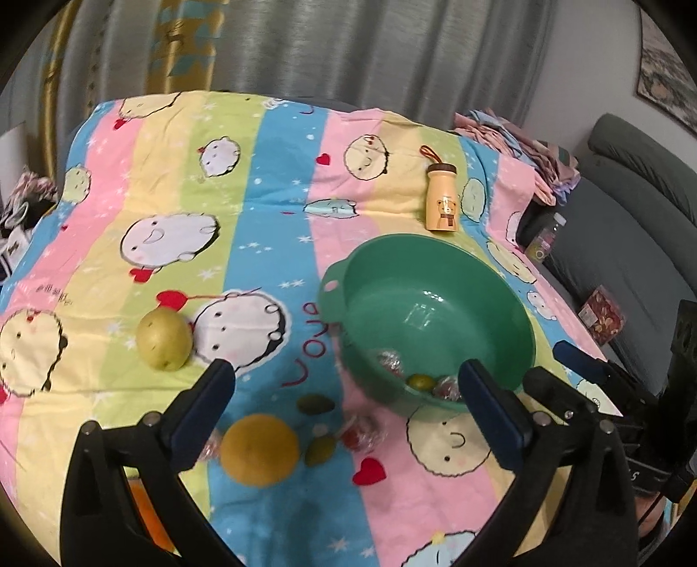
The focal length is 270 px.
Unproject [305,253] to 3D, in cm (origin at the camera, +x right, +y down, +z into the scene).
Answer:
(-6.3, -4.5, 37.2)

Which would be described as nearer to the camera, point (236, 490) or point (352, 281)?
point (236, 490)

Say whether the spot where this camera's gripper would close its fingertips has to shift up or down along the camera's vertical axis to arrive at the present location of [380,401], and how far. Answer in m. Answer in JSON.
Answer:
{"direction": "down", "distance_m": 0.066}

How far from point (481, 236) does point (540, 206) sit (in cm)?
35.6

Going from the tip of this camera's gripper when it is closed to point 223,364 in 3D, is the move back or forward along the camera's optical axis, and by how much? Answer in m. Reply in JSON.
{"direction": "back", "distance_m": 0.031}

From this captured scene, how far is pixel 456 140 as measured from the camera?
0.55 meters

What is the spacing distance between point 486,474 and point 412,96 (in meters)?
1.12

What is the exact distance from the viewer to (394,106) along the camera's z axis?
83.0 centimetres

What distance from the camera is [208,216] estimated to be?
0.39m

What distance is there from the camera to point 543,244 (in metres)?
0.60

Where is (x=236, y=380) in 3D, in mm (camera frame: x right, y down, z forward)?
(-101, 85, 213)

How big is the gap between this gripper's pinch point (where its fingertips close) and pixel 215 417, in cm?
7.1

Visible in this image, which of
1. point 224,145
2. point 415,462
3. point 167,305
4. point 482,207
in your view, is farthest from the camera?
point 482,207

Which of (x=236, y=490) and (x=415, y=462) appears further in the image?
(x=415, y=462)

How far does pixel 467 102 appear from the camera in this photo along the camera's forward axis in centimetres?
90.5

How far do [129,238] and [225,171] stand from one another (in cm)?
20.8

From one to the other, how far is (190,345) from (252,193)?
1.100ft

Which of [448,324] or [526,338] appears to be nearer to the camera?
[526,338]

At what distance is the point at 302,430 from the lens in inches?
7.64

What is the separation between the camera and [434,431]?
212 millimetres

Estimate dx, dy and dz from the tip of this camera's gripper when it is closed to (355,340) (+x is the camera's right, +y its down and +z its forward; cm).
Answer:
(0.4, 0.4, 5.3)

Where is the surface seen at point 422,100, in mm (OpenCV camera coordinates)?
(295, -753, 866)

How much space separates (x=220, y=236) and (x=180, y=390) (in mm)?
242

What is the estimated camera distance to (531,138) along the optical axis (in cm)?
60.9

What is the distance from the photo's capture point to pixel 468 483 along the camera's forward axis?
6.75 inches

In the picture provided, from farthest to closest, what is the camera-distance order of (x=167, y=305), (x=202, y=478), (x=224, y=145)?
(x=224, y=145)
(x=167, y=305)
(x=202, y=478)

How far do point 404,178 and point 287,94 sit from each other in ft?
1.81
